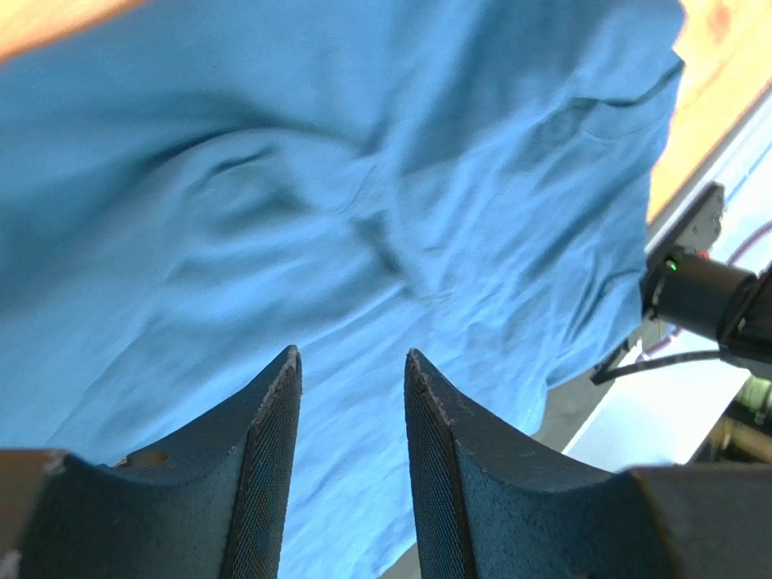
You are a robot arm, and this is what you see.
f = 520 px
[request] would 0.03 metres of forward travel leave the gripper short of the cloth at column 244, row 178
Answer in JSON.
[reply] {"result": true}
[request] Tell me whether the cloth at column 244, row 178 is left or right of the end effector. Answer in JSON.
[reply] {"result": "left"}
